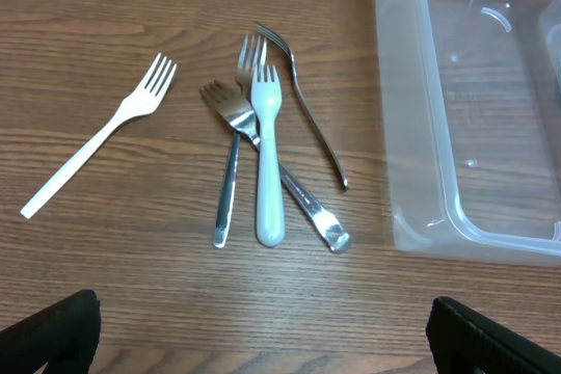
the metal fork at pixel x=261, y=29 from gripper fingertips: 30.6 centimetres
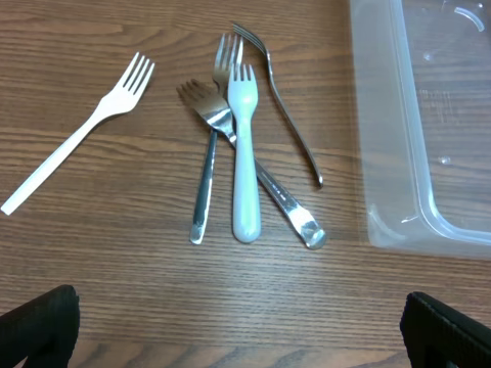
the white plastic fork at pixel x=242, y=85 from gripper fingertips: 22.5 centimetres
